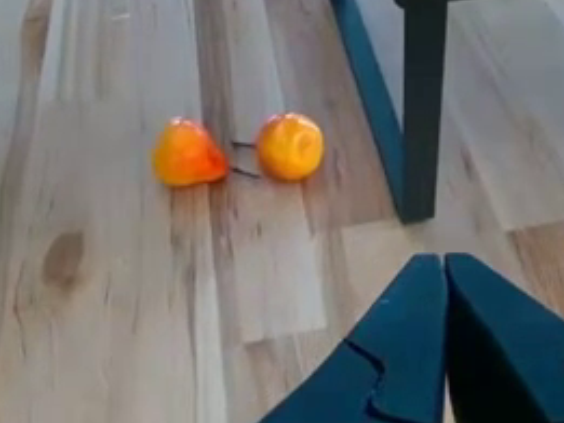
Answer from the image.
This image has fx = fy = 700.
Judging by the image, how wide do you think the small orange fruit at <292, 137> is, in meters? Approx. 0.032 m.
What's the camera's distance to the small orange fruit at <292, 137>, in meters? Approx. 0.331 m.
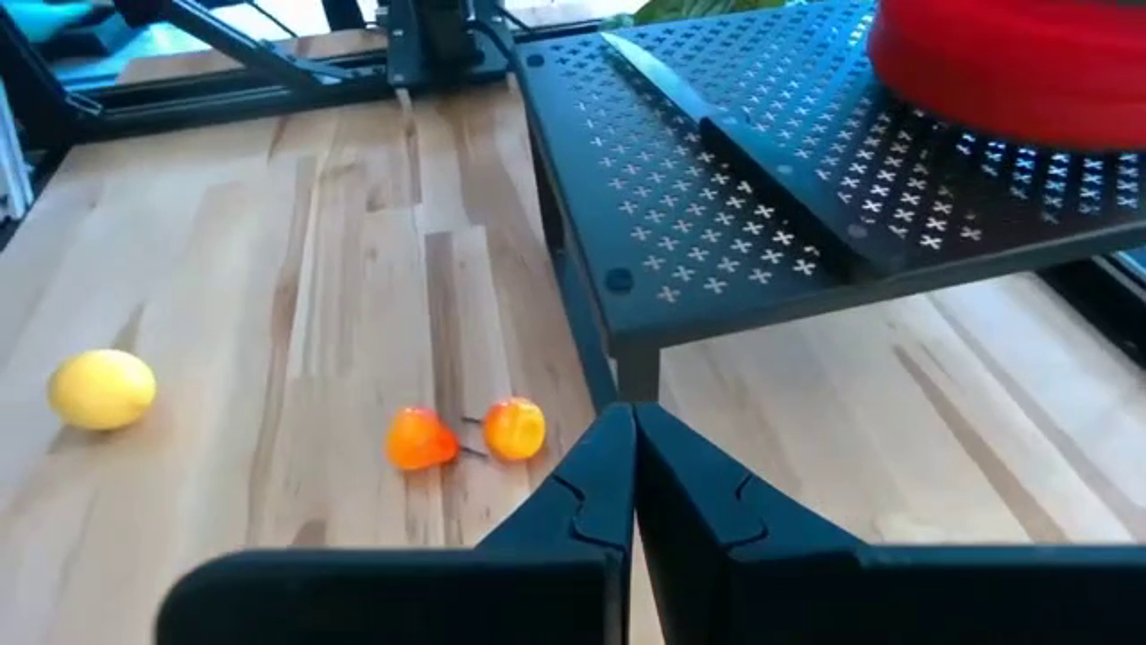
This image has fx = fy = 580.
Judging by the image, how wide do you think the orange-red fruit at <419, 438> is, in meters? Approx. 0.033 m.
What's the camera's distance to the orange-red fruit at <419, 438>, in meters? Approx. 0.289 m.
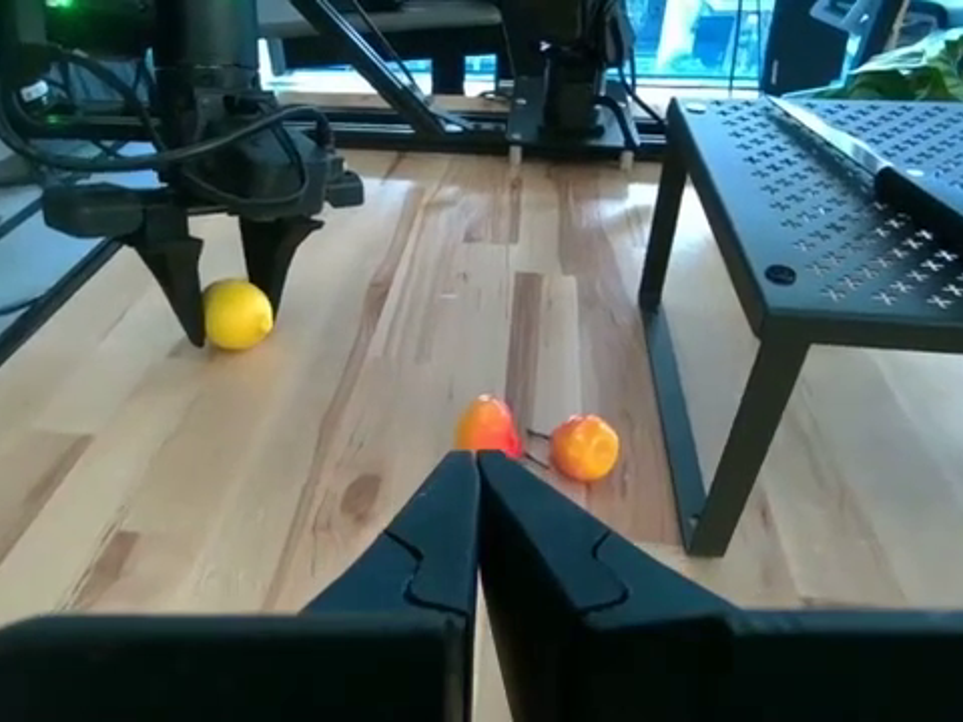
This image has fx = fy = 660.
Judging by the image, how wide do you think the lemon at <237, 321> is, in meters? Approx. 0.039 m.
What's the camera's distance to the orange pear-shaped fruit at <486, 432>, in meters? Approx. 0.323 m.
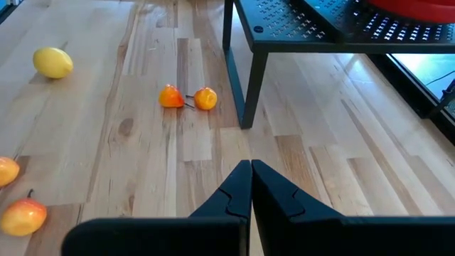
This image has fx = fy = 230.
What's the camera's distance to the small orange fruit at <206, 98>, in meters? Approx. 0.321 m.
